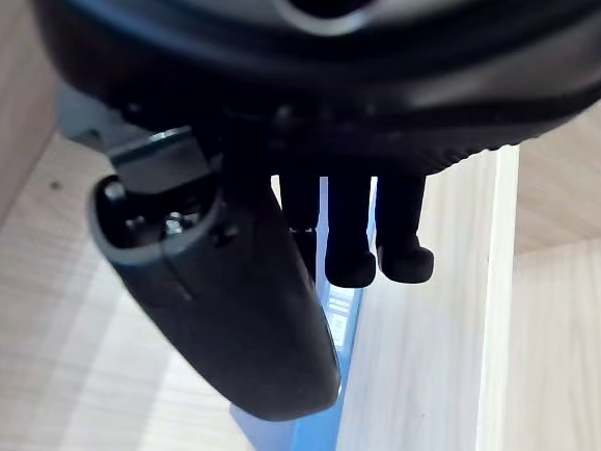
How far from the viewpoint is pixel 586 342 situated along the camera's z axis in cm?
42.3

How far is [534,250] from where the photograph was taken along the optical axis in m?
0.500

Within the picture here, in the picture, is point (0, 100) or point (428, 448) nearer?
point (428, 448)

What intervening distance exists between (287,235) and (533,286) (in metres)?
0.593

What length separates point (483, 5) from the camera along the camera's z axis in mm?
39

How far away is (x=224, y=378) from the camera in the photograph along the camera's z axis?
0.256 ft

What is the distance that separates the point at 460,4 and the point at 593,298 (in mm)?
574

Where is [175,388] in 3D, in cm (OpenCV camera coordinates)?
(-15.5, 20.2, 38.3)

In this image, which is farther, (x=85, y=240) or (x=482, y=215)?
(x=85, y=240)

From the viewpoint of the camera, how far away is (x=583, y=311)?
1.440 ft

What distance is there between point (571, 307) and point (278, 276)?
1.873 ft

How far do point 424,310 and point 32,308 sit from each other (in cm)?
42.2

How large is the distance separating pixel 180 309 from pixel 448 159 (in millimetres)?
67

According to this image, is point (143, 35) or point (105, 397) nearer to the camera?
point (143, 35)

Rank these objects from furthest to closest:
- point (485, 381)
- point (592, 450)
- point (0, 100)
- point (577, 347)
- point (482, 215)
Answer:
point (577, 347), point (592, 450), point (0, 100), point (482, 215), point (485, 381)

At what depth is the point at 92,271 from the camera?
0.383 metres

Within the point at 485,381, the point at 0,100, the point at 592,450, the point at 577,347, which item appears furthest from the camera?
the point at 577,347

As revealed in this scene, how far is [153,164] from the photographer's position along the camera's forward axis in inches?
2.09

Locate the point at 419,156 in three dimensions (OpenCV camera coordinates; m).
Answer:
(0.026, -0.015, 0.068)

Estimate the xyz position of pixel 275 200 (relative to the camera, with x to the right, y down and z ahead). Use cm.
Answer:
(-0.5, -0.5, 6.5)

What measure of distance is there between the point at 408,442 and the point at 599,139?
0.297m

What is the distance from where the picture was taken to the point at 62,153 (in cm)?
40.2

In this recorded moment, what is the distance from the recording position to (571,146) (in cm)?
28.3
